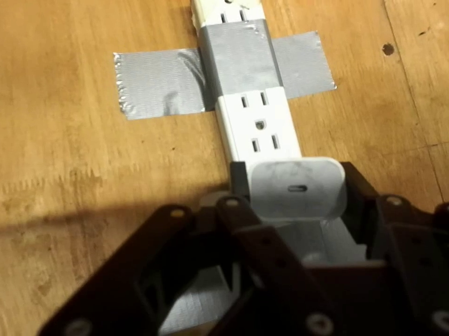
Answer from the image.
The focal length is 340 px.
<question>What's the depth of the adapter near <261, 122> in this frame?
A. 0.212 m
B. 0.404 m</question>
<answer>A</answer>
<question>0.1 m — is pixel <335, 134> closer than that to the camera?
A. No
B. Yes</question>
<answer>A</answer>
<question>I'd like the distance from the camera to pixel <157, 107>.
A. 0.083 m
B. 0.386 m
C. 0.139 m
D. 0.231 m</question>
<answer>D</answer>
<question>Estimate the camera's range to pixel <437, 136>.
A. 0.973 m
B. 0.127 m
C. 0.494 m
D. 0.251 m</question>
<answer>D</answer>
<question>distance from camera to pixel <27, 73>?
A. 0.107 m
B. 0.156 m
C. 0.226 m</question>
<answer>C</answer>
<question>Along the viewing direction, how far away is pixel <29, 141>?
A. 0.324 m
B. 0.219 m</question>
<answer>B</answer>
